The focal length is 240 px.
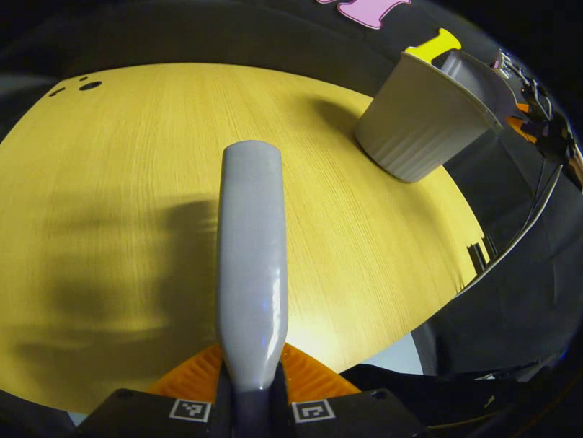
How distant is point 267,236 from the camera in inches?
4.36

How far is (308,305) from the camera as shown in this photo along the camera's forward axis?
0.21m

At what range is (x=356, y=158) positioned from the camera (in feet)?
1.30

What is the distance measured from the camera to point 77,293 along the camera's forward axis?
0.409 ft

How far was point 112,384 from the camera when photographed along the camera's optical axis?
0.10 m

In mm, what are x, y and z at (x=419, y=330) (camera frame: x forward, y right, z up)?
(1463, 1095, -961)

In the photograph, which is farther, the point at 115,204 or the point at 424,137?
the point at 424,137

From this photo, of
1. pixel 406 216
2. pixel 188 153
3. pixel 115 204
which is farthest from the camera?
pixel 406 216

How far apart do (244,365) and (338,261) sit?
18.7cm

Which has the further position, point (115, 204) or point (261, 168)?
point (115, 204)

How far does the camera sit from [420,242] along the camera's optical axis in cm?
34.2

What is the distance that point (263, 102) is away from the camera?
0.40m

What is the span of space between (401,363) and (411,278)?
1.66 m

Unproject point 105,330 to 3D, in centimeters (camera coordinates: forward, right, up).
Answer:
(12.1, -14.9, -10.2)

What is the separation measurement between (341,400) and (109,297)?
192mm

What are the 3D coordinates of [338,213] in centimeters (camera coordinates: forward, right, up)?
(29.5, 6.1, 0.8)

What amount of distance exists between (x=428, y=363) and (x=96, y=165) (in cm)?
230.2

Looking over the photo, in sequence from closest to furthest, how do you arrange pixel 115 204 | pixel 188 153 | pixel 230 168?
pixel 230 168
pixel 115 204
pixel 188 153

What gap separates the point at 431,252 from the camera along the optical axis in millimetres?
344

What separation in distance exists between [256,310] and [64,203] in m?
0.24

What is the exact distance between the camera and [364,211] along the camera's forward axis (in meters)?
0.32

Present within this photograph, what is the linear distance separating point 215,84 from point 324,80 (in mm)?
413

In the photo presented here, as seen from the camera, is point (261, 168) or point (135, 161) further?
point (135, 161)
